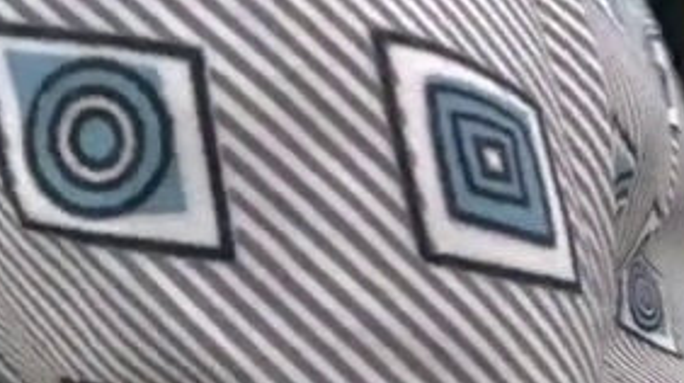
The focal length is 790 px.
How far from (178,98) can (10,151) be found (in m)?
0.015

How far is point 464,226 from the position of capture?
7.1cm

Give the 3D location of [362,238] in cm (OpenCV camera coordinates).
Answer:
(0.2, 0.4, 7.0)

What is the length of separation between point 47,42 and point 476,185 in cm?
3.9

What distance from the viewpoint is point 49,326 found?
0.233 feet

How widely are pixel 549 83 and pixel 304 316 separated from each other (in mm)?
34

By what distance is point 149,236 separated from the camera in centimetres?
6.9

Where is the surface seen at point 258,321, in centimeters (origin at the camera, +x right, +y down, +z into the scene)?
(-0.7, 1.1, 6.8)

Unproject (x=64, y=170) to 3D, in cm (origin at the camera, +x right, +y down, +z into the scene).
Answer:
(-2.4, -0.2, 6.9)

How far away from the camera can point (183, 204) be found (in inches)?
2.73

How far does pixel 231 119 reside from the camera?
6.9 centimetres

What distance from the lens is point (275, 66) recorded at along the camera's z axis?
6.9 cm

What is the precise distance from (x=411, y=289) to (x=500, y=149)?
1.6 cm

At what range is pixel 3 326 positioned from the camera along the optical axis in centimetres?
7.3

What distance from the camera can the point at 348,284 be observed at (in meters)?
0.069

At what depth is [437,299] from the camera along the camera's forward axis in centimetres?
6.9

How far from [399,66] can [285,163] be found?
0.014m
